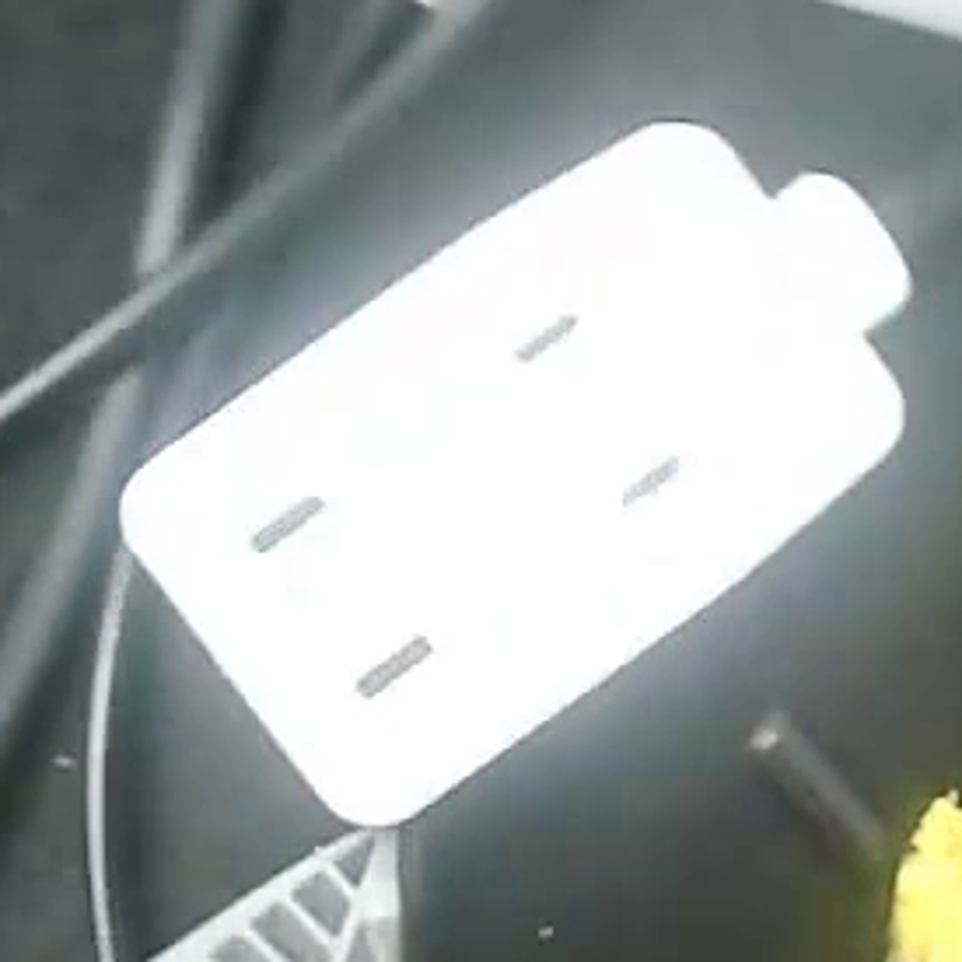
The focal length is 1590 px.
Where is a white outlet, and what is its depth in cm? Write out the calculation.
Pixel: (515, 474)
Opposite edges: (226, 678), (871, 214)
Span in pixels = √((871 - 226)² + (678 - 214)²) = 795 px
Real span ≈ 5.8 cm
Distance from the camera = focal length · real span / span in pixels = 1590 · 5.8 / 795 = 11.6 cm
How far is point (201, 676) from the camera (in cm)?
13.0
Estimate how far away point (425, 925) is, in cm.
13.6
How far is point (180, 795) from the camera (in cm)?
13.2
